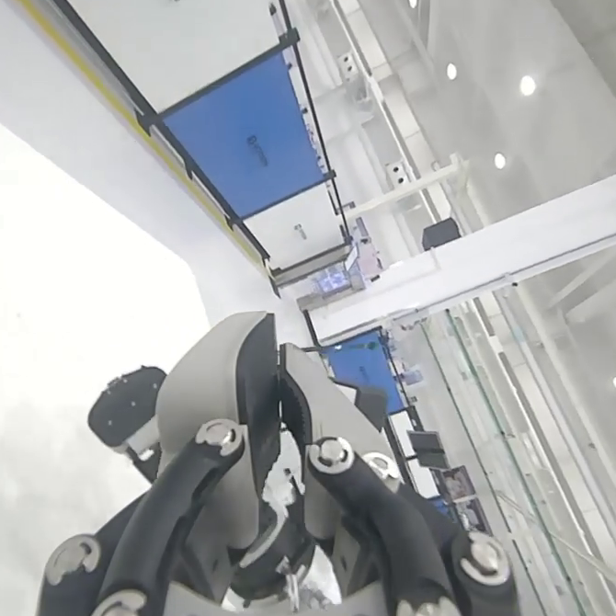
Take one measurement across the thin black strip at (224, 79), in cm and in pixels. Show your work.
True span ≈ 78.6 cm
Edges: (157, 122), (296, 34)
Span in pixels = √((296 - 157)² + (122 - 34)²) = 165 px
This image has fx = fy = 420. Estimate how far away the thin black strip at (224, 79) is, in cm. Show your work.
Depth = focal length · true span / span in pixels = 420 · 78.6 / 165 = 200.1 cm
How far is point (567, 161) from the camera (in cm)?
339.6
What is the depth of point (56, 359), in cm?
38.6
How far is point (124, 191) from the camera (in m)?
1.829
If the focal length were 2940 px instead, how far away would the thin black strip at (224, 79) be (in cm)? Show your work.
Depth = focal length · true span / span in pixels = 2940 · 78.6 / 165 = 1400.5 cm
